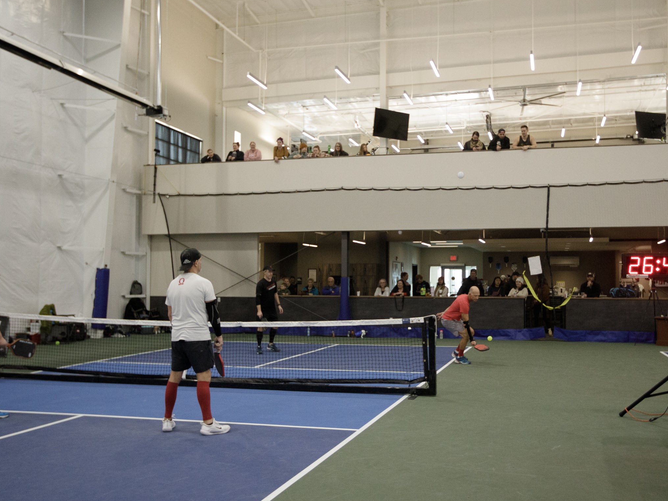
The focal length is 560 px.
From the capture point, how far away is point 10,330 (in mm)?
14120

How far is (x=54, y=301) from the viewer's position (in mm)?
15976

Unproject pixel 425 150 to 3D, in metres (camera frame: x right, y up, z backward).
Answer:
(3.07, 3.34, -18.79)

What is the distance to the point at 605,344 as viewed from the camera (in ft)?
44.7

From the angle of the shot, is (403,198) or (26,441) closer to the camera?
(26,441)

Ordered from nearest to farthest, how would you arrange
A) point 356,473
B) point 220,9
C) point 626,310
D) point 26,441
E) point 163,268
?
point 356,473 → point 26,441 → point 626,310 → point 163,268 → point 220,9

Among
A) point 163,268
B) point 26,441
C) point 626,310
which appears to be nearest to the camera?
point 26,441

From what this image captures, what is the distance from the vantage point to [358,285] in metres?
21.8

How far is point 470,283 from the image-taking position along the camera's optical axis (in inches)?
608

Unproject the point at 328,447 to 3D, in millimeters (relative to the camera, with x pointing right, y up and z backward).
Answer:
(-47, -1869, -5340)

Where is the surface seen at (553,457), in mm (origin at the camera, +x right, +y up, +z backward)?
(1953, -1847, -4828)

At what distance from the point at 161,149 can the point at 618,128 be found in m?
20.3

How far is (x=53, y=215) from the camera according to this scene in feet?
52.5

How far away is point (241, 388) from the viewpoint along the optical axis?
27.4 feet

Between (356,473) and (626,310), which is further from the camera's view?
(626,310)

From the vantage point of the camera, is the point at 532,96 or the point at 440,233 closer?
the point at 440,233

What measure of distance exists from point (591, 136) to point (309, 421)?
2588cm

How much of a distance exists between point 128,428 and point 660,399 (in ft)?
21.6

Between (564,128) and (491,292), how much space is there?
1251 centimetres

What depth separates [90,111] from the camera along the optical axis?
1692 centimetres

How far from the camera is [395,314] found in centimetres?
1617

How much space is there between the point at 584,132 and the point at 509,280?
14.6m

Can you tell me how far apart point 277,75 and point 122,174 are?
301 inches
